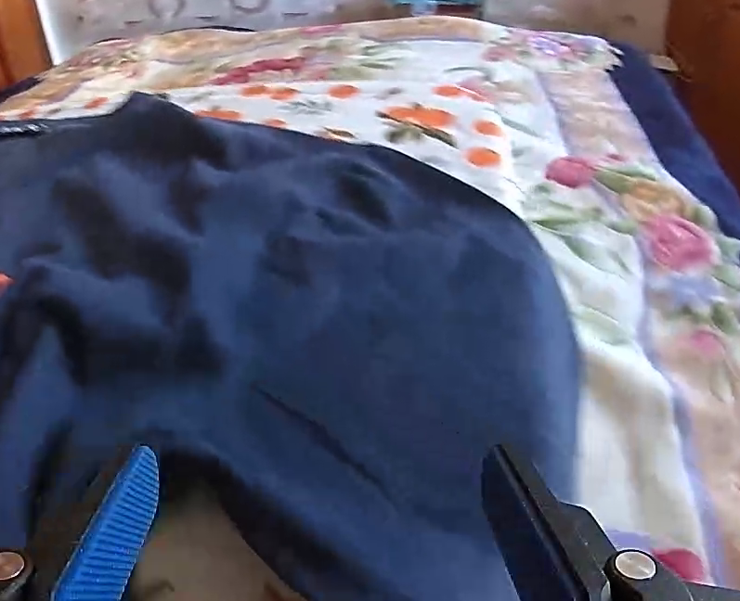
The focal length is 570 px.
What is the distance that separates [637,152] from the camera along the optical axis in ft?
2.33

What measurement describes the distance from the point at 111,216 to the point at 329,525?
13.8cm

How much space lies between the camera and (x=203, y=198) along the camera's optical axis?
19.1 cm

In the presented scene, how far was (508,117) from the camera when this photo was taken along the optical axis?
0.79m

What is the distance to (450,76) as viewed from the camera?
922 millimetres

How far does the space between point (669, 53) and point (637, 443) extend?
1.89 metres

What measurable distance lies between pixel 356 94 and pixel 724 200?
566 mm

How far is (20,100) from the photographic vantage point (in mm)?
992

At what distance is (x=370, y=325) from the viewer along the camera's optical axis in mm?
148

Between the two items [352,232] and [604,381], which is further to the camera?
[604,381]

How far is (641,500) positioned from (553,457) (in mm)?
258

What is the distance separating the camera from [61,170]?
9.06 inches

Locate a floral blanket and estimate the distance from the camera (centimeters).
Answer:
[649,229], 55.5 centimeters

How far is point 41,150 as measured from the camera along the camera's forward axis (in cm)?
25.5

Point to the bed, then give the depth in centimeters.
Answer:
[677,266], 50.6 centimeters

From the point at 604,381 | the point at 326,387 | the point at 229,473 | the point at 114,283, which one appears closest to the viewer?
the point at 229,473

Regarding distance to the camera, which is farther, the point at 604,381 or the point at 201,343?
the point at 604,381

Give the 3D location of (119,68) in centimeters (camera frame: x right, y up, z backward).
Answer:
(-53.2, 50.5, -108.7)

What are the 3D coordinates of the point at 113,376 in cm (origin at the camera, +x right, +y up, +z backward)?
(-6.6, -2.0, -13.7)
